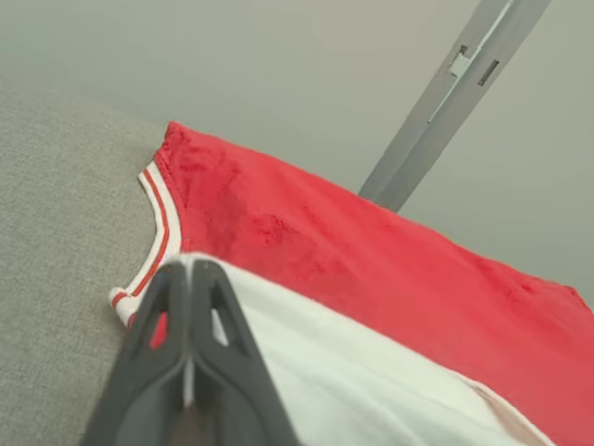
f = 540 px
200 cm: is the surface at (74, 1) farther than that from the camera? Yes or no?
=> No
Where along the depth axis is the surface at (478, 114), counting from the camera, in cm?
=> 81.4 cm
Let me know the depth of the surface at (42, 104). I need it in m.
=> 0.389 m
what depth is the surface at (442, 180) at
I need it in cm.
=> 86.1 cm
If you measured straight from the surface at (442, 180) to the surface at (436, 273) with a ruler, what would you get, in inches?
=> 18.5 in
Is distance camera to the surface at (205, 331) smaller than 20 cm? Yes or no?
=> Yes
